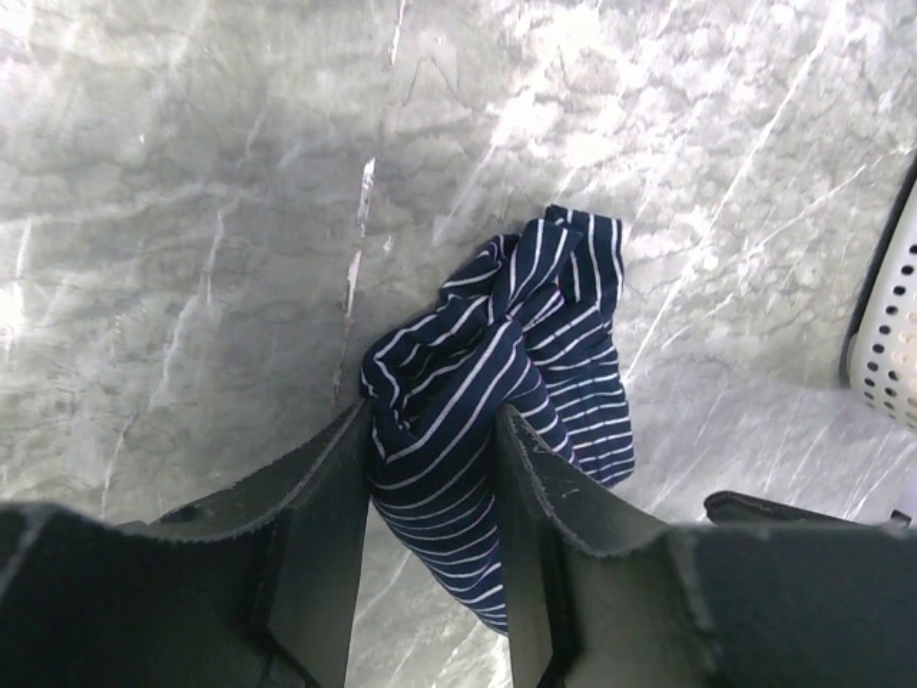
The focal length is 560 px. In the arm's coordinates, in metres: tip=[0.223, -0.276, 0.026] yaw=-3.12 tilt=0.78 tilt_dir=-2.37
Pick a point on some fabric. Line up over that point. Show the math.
Fabric: at (517, 336)
Spot straight below the gripper: (434, 414)
Error right in the picture ≈ 0.021 m
Error up in the picture ≈ 0.020 m
Picture right, in the arm's axes = (cos(yaw), sin(yaw)) = (cos(-3.12), sin(-3.12)) = (-1.000, -0.022)
Picture up, in the arm's axes = (-sin(yaw), cos(yaw)) = (0.022, -1.000)
Move = error right × picture right + error up × picture up = 0.021 × (-1.000, -0.022) + 0.020 × (0.022, -1.000) = (-0.021, -0.020) m
Target = tip + move = (0.223, -0.276) + (-0.021, -0.020) = (0.202, -0.296) m
Distance to move = √((-0.021)² + (-0.020)²) = 0.029 m
Lined up before moving (within 0.02 m)? 0.029 ≥ 0.02, so no
